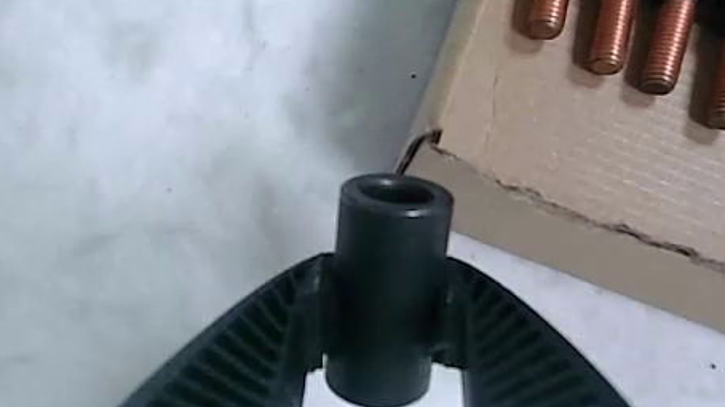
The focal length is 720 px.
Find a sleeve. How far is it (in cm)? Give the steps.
Position in the image: (390, 248)
Edge pixels: (330, 284), (443, 298)
Span in the image = √((443 − 330)² + (298 − 284)²) = 114 px
True span ≈ 2.0 cm
Distance = focal length × true span / span in the image = 720 × 2.0 / 114 = 12.6 cm
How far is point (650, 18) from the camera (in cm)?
20.8
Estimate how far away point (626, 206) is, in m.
0.190
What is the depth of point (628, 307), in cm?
18.1
